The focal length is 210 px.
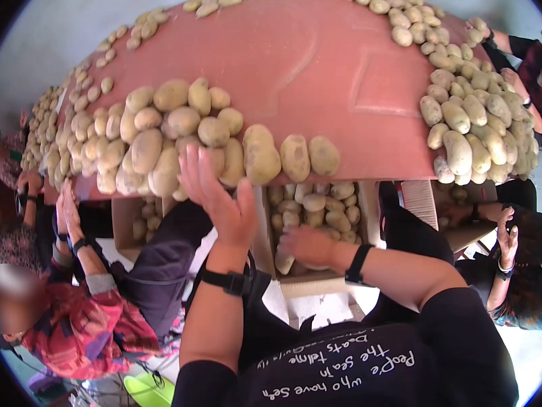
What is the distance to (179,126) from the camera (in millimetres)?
314

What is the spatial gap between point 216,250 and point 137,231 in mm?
618

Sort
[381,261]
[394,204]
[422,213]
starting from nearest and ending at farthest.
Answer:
[381,261] < [422,213] < [394,204]

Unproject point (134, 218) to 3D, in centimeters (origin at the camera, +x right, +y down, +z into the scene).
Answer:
(-56.5, 6.4, 72.5)

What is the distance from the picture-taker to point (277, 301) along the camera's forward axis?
794 millimetres

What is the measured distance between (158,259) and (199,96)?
427mm

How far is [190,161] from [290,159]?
17.3 centimetres

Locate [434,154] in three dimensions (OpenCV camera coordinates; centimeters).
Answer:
(36.3, -10.8, 35.0)

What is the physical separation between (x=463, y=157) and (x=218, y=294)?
20.13 inches

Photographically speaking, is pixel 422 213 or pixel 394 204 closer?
pixel 422 213

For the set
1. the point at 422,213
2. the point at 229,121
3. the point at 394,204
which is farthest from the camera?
the point at 394,204

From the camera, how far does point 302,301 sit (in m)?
0.778

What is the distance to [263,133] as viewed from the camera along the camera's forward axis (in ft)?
1.185

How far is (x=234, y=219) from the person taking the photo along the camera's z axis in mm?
282

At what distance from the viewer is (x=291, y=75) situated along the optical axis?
400 mm

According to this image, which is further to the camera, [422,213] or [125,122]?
[422,213]

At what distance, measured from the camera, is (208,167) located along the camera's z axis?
0.243 meters

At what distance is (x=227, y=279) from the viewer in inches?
11.77

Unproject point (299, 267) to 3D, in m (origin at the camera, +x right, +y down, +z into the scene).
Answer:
(0.075, 0.173, 0.542)

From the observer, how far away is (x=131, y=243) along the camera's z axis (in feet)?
2.246

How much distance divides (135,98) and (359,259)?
0.493 m

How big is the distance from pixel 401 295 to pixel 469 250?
875 mm
